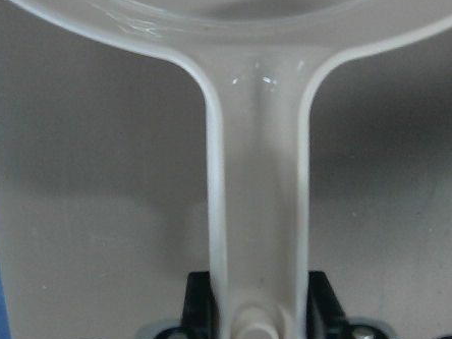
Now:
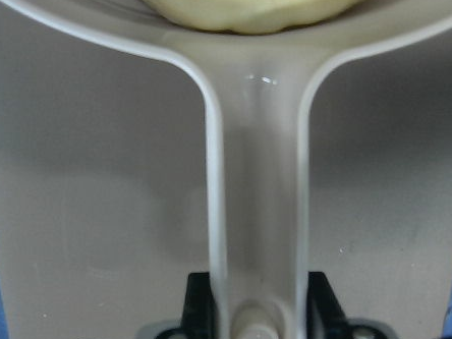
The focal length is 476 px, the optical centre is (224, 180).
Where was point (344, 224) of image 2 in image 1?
[357, 186]
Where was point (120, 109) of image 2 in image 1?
[122, 65]
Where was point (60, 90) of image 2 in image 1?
[60, 45]
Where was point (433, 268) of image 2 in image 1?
[451, 233]
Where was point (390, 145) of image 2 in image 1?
[402, 100]
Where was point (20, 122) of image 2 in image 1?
[20, 80]
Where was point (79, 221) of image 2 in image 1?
[81, 186]
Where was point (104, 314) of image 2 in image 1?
[108, 287]
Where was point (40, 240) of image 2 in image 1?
[40, 207]
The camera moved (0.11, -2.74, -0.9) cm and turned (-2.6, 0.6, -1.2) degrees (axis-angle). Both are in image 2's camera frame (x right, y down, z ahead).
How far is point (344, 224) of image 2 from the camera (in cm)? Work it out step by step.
Same point in image 1: (357, 186)
Lens distortion: small
Without the rotation = (357, 186) rotated by (2.6, -0.6, 1.2) degrees = (352, 167)
Shift in y = 167 - 224 = -57 px
Pixels from centre = 167 - 180 = -13 px
Depth = (focal length × move down - pixels from centre × move ahead) / shift = (476 × (-2.74) - (-13) × (-0.9)) / (-57) = (-1304.24 - 11.7) / (-57) = -1315.94 / (-57) = 23.1 cm
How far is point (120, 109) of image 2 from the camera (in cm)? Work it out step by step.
Same point in image 1: (122, 65)
Lens distortion: small
Without the rotation = (122, 65) rotated by (2.6, -0.6, 1.2) degrees = (118, 39)
Shift in y = 39 - 109 = -70 px
Pixels from centre = 39 - 180 = -141 px
Depth = (focal length × move down - pixels from centre × move ahead) / shift = (476 × (-2.74) - (-141) × (-0.9)) / (-70) = (-1304.24 - 126.9) / (-70) = -1431.14 / (-70) = 20.4 cm
